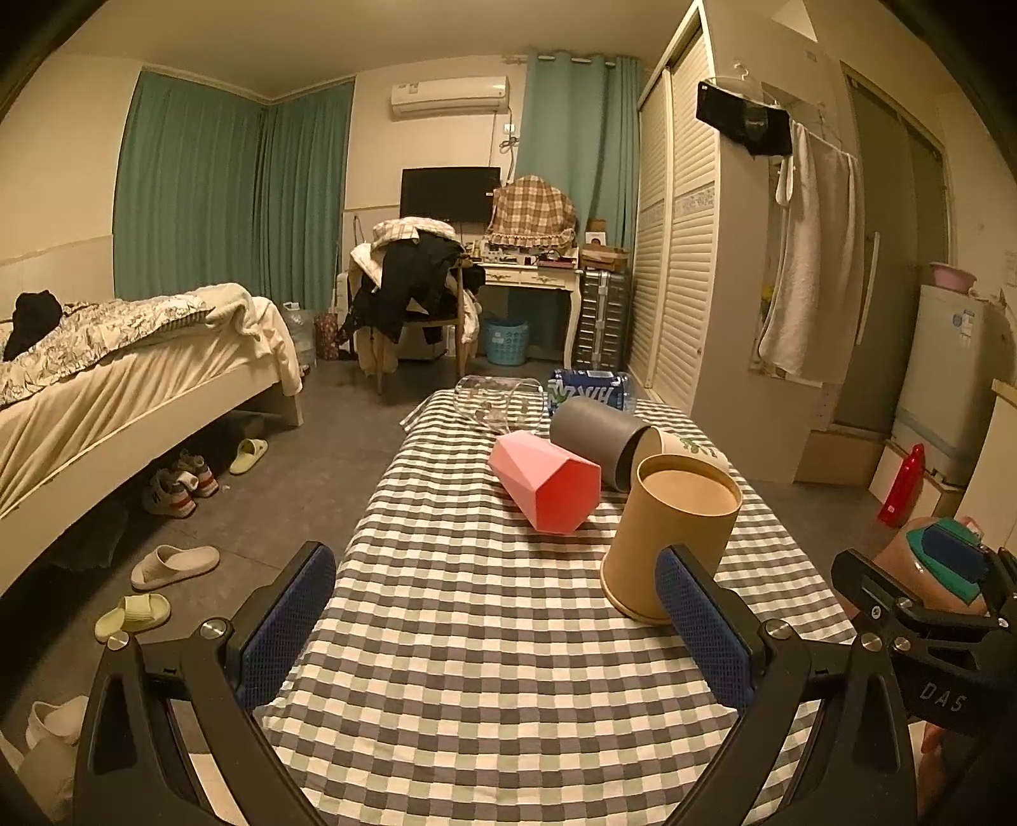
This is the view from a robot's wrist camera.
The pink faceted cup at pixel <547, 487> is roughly 59 millimeters across.
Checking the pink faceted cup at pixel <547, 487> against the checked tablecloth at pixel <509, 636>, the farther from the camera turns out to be the pink faceted cup.
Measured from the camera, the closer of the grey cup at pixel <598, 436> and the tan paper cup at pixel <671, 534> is the tan paper cup.
